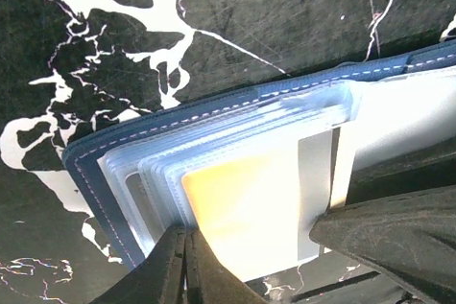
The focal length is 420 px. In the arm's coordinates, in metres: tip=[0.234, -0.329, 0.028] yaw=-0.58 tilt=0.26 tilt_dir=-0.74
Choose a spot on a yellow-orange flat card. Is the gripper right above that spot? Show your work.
Yellow-orange flat card: at (251, 210)
Where the gripper would land: (174, 207)
Gap right in the image: about 0.024 m
Gap up in the image: about 0.010 m
Image right, in the arm's axes = (cos(yaw), sin(yaw)) = (cos(-0.58), sin(-0.58)) = (0.836, -0.548)
Image up, in the arm's axes = (-sin(yaw), cos(yaw)) = (0.548, 0.836)
Move = gap right * image right + gap up * image up = 0.024 * (0.836, -0.548) + 0.010 * (0.548, 0.836) = (0.026, -0.005) m
Target = tip + move = (0.234, -0.329) + (0.026, -0.005) = (0.260, -0.334) m
Length of the move = sqrt(0.026^2 + (-0.005)^2) = 0.026 m
Lined up (within 0.02 m)? 0.026 >= 0.02, so no
